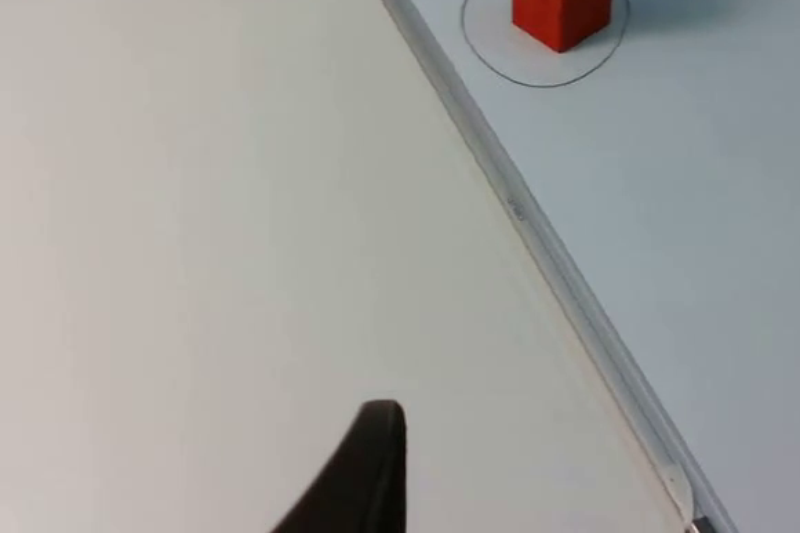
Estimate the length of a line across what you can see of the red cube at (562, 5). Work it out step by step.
Physical size: about 6.8 cm
Edge pixels: (513, 5), (611, 6)
Size in pixels = sqrt((611 - 513)^2 + (6 - 5)^2) = 98 px
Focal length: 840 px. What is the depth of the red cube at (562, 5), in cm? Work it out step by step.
Distance from the camera = focal length * physical size / size in pixels = 840 * 6.8 / 98 = 58.3 cm
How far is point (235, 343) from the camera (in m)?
0.453
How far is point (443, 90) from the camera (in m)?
0.575
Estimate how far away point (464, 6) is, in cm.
63.4
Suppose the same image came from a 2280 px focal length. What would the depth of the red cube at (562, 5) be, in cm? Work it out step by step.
Distance from the camera = focal length * physical size / size in pixels = 2280 * 6.8 / 98 = 158.2 cm
